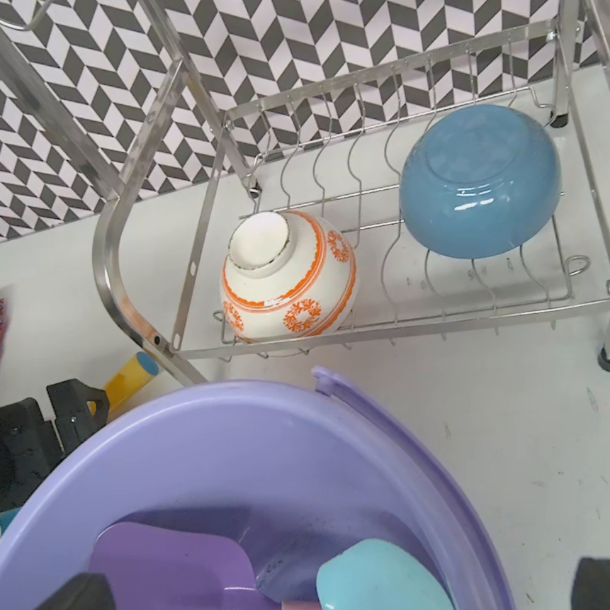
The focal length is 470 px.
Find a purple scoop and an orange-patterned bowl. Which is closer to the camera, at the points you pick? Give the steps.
Purple scoop: at (178, 591), depth ≈ 23.6 cm
Orange-patterned bowl: at (287, 281), depth ≈ 32.0 cm
Compare the depths: 23.6 < 32.0
Closer: purple scoop
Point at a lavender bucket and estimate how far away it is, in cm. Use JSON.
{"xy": [258, 445], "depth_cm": 22.4}
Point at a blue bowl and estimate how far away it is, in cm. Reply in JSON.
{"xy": [478, 183], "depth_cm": 30.8}
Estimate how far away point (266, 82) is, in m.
0.492
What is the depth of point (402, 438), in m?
0.175
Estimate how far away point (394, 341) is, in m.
0.379
